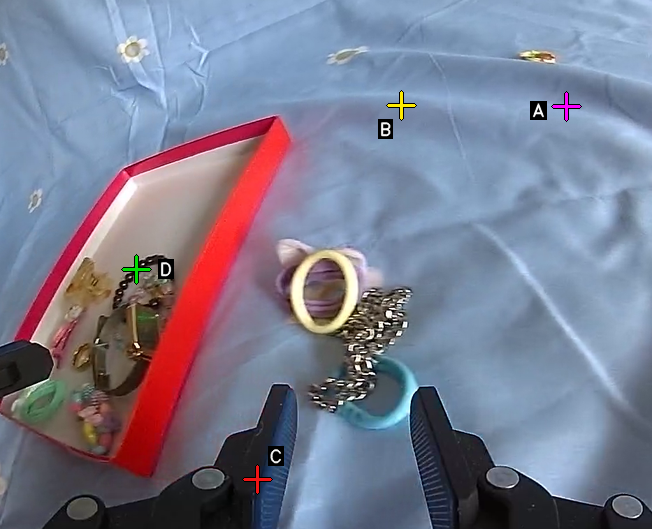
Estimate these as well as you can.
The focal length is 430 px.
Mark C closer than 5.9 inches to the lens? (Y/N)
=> Y
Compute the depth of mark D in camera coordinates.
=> 12.8 inches
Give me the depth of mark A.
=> 9.1 inches
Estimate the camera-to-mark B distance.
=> 11.8 inches
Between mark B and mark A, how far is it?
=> 4.7 inches
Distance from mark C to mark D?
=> 11.4 inches
